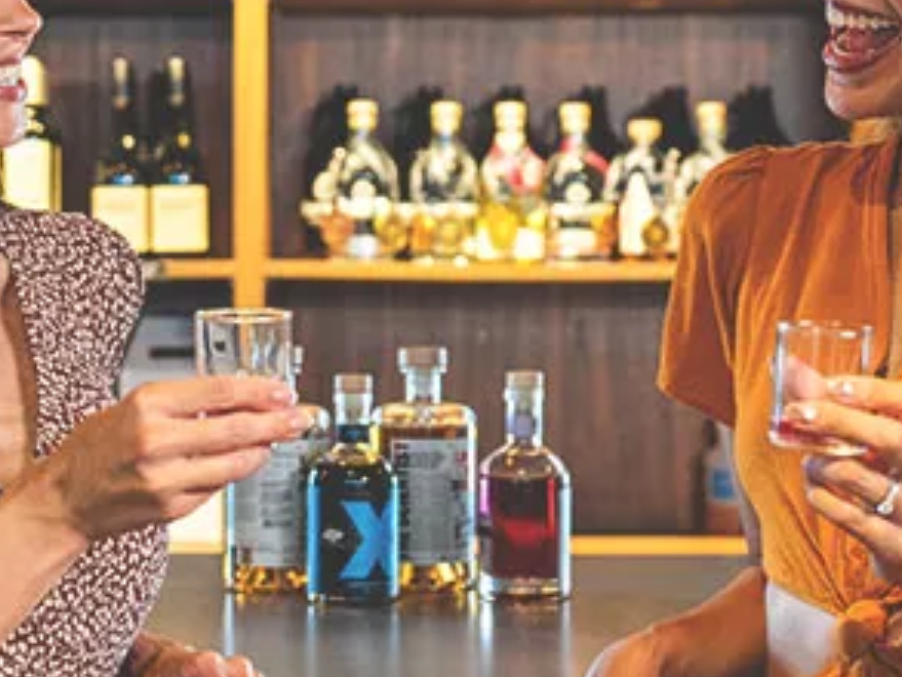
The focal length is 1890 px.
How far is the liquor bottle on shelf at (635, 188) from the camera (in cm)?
318.2
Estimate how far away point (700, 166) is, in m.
3.23
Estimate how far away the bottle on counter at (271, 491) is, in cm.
186.9
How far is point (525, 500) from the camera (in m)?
1.82
